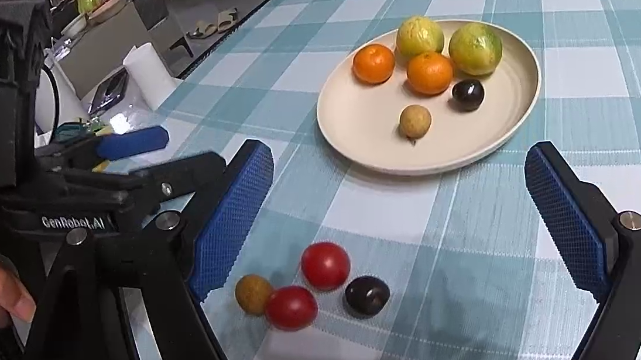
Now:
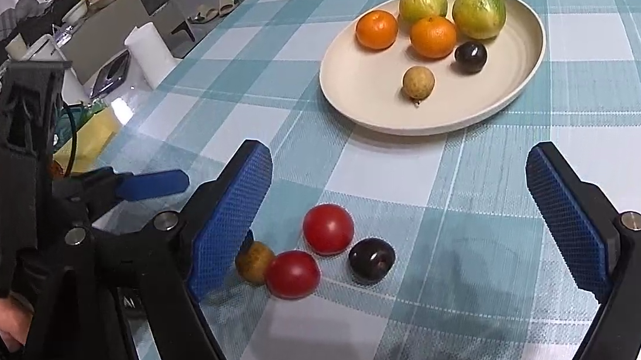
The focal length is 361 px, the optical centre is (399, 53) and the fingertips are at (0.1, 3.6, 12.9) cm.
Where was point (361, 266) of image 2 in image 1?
[357, 302]
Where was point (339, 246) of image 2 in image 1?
[335, 282]
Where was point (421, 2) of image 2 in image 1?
[418, 37]
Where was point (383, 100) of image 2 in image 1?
[380, 138]
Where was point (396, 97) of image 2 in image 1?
[393, 134]
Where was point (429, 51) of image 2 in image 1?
[425, 88]
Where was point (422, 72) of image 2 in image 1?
[419, 112]
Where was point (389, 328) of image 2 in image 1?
[384, 359]
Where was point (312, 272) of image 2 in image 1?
[309, 306]
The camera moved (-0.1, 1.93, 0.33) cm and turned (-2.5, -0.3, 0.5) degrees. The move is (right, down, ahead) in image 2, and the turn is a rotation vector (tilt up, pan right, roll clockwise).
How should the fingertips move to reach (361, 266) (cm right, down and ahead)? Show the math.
Same point in image 1: (357, 302)
Lens distortion: too large to triangulate
Depth ≈ 17.9 cm
Right of the camera ≈ -2.2 cm
Down from the camera ≈ 12.1 cm
Offset = (right, down, depth) − fingertips = (-2.2, 12.1, 17.9) − (0.1, 3.6, 12.9) = (-2.3, 8.5, 5.0) cm
Would closing now pinch that exact spot? no
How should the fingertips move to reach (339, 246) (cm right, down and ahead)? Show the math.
Same point in image 1: (335, 282)
Lens distortion: too large to triangulate
Depth ≈ 19.5 cm
Right of the camera ≈ -3.7 cm
Down from the camera ≈ 11.8 cm
Offset = (right, down, depth) − fingertips = (-3.7, 11.8, 19.5) − (0.1, 3.6, 12.9) = (-3.8, 8.2, 6.6) cm
Would closing now pinch that exact spot? no
